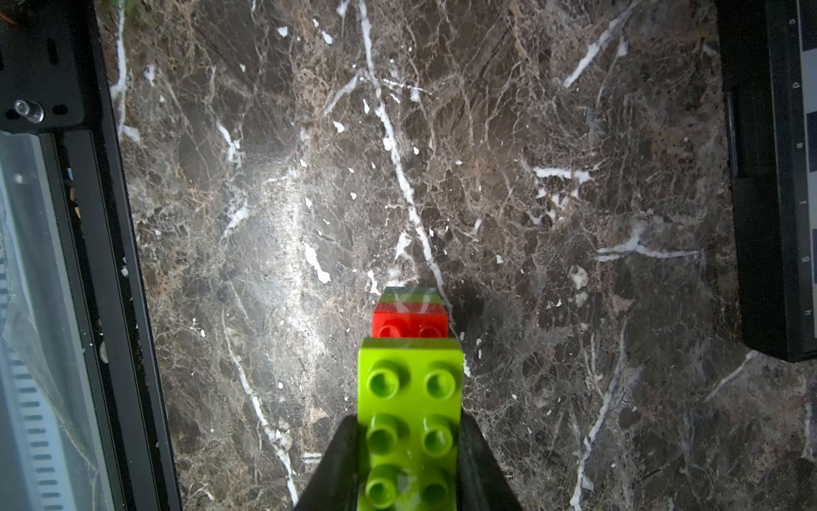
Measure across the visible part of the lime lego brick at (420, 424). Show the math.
True size ≈ 2.9 cm
Edges: (358, 423), (458, 425)
Size in pixels = √((458 - 358)² + (425 - 423)²) = 100 px
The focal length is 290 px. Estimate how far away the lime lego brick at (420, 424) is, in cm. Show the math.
Distance from the camera = focal length × true size / size in pixels = 290 × 2.9 / 100 = 8.4 cm
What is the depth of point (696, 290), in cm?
20.6
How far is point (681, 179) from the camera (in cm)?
19.7
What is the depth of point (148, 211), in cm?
21.5
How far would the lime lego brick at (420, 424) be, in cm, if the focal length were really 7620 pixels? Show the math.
Distance from the camera = focal length × true size / size in pixels = 7620 × 2.9 / 100 = 221.0 cm
